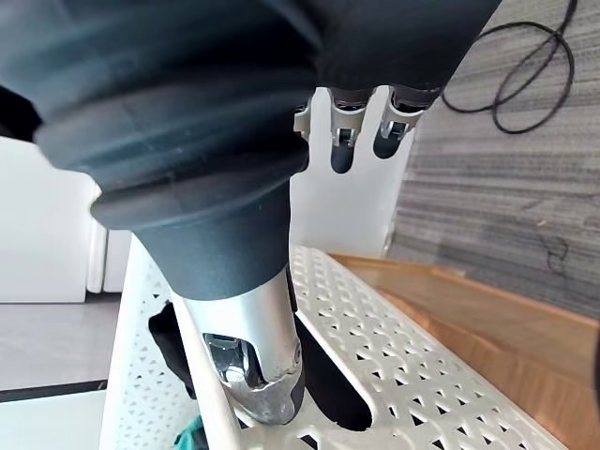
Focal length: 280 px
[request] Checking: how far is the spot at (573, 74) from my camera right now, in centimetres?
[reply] Seen from the camera, the spot at (573, 74) lies at a depth of 46 centimetres.
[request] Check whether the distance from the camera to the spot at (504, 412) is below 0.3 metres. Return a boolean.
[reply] true
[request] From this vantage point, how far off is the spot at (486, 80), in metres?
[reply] The spot at (486, 80) appears at a camera distance of 0.58 metres.
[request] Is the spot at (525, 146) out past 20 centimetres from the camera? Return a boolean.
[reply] true
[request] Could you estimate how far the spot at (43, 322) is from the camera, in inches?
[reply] The spot at (43, 322) appears at a camera distance of 12 inches.
